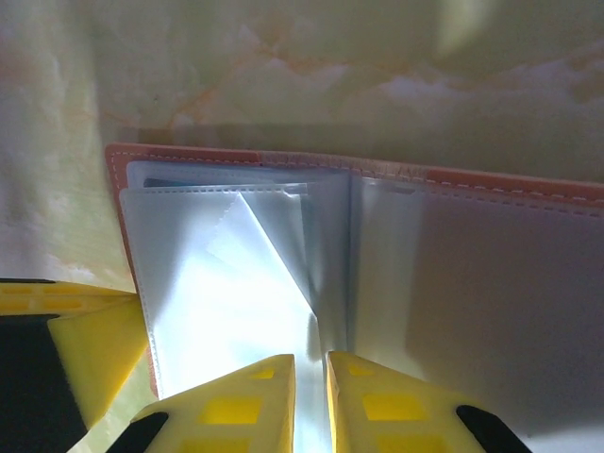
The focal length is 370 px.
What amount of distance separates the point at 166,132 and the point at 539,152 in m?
0.099

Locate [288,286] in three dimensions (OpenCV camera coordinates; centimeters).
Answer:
(-0.4, 1.5, 9.5)

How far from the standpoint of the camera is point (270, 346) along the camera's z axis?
10.4cm

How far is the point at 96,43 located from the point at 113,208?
0.180 feet

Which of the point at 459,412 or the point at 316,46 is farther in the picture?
the point at 316,46

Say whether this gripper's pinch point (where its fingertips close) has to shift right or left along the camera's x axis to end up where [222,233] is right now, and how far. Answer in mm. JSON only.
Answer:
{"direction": "left", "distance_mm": 24}

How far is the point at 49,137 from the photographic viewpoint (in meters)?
0.140

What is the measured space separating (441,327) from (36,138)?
0.531 ft

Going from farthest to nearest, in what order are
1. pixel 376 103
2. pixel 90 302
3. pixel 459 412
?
pixel 90 302, pixel 376 103, pixel 459 412

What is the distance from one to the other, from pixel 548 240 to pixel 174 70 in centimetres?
10.4

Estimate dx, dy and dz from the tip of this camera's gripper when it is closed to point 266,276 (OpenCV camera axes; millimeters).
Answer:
(-12, -23, 4)

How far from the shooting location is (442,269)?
0.277ft

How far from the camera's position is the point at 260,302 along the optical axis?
0.100 metres

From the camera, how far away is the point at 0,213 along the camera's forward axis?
176 millimetres

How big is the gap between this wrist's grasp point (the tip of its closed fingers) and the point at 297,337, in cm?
1.0

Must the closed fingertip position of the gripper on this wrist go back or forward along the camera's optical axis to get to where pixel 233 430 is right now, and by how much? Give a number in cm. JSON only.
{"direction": "back", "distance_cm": 3.4}

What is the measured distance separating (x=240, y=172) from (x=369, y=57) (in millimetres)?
40

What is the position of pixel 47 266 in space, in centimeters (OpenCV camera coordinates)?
(-12.1, 1.9, 17.1)

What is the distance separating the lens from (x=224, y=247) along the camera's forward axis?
0.099m

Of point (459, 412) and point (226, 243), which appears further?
point (226, 243)

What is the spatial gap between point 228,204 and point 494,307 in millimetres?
67

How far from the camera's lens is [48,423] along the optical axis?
9.8 centimetres

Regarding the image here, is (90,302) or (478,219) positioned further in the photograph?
(90,302)

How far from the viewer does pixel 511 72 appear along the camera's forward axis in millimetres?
69

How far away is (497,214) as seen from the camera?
77mm

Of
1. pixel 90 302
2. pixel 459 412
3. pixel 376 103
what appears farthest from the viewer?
pixel 90 302

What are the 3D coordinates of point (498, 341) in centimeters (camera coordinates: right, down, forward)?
(4.5, 2.6, 8.4)
